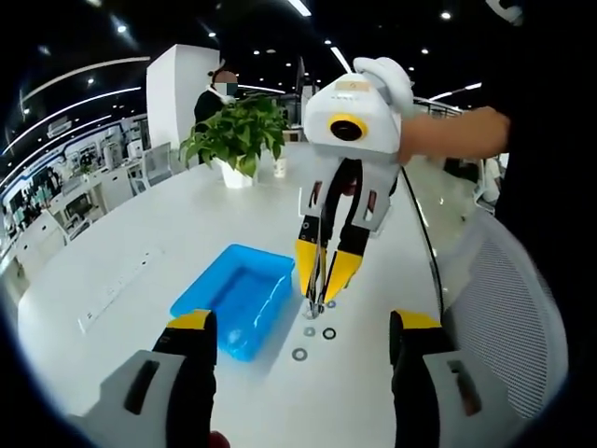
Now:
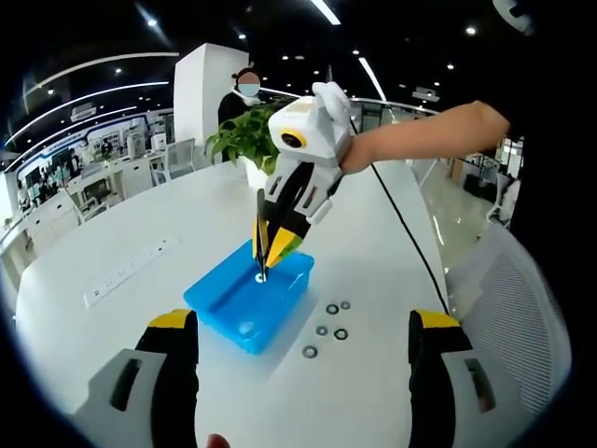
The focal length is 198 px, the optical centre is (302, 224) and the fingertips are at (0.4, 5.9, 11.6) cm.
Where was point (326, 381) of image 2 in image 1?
[319, 382]
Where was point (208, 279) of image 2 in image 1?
[193, 290]
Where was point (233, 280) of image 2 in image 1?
[218, 288]
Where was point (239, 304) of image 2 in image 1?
[226, 313]
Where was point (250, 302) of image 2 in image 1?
[237, 310]
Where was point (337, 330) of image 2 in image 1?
[325, 330]
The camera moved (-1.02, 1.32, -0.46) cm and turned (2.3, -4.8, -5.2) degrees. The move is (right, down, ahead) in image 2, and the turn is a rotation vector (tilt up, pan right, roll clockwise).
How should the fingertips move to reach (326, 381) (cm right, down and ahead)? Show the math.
Same point in image 1: (319, 382)
Lens distortion: too large to triangulate
Depth ≈ 17.3 cm
Right of the camera ≈ 2.8 cm
Down from the camera ≈ 18.0 cm
Offset = (right, down, depth) - fingertips = (2.8, 18.0, 17.3) - (0.4, 5.9, 11.6) = (2.4, 12.1, 5.7) cm
Between the fingers? no
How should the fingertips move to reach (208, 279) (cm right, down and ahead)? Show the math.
Same point in image 1: (193, 290)
Lens distortion: too large to triangulate
Depth ≈ 25.3 cm
Right of the camera ≈ -13.5 cm
Down from the camera ≈ 7.9 cm
Offset = (right, down, depth) - fingertips = (-13.5, 7.9, 25.3) - (0.4, 5.9, 11.6) = (-13.9, 2.0, 13.7) cm
Between the fingers? no
